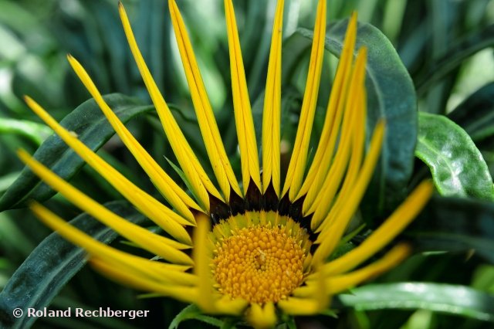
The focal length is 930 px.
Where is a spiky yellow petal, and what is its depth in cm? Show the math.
Position in the image: (332, 119)
Opposite edges: (307, 207), (355, 14)
Span in pixels = √((355 - 307)² + (207 - 14)²) = 199 px
True span ≈ 3.6 cm
Distance = focal length × true span / span in pixels = 930 × 3.6 / 199 = 16.8 cm
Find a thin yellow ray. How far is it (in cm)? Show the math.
Position in the image: (171, 126)
Opposite edges: (119, 4), (208, 209)
Span in pixels = √((208 - 119)² + (209 - 4)²) = 223 px
True span ≈ 4.4 cm
Distance = focal length × true span / span in pixels = 930 × 4.4 / 223 = 18.3 cm
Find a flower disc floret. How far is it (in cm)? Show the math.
Position in the image: (258, 264)
Opposite edges: (214, 267), (304, 259)
Span in pixels = √((304 - 214)² + (267 - 259)²) = 90 px
True span ≈ 1.8 cm
Distance = focal length × true span / span in pixels = 930 × 1.8 / 90 = 18.6 cm
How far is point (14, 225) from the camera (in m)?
0.243
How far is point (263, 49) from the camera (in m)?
0.248
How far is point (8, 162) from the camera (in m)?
0.260
